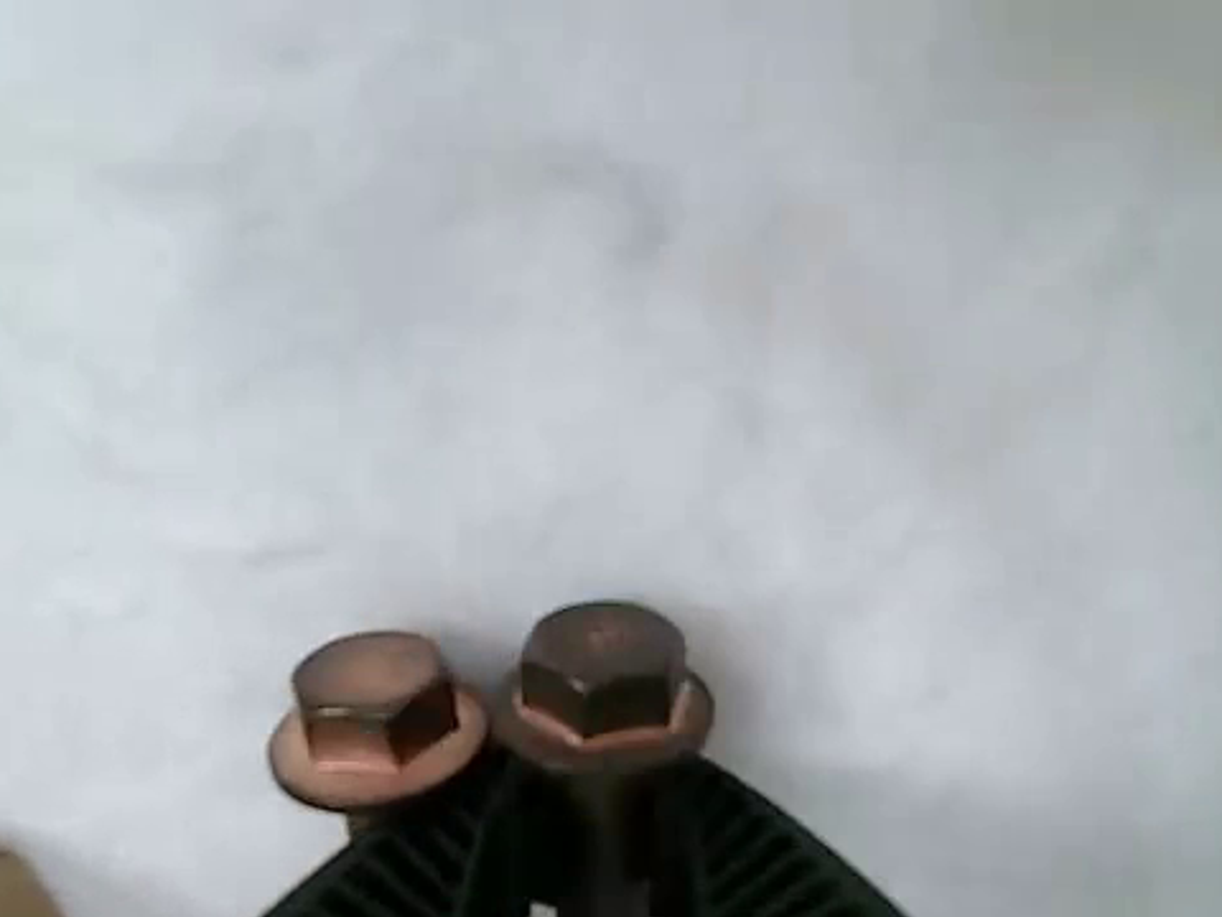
Width of the copper hex-head bolt at pixel column 380, row 724 please. -> My estimate is 19 millimetres.
How far is the copper hex-head bolt at pixel column 380, row 724 from where the picture was taken? -> It's roughly 107 millimetres from the lens.
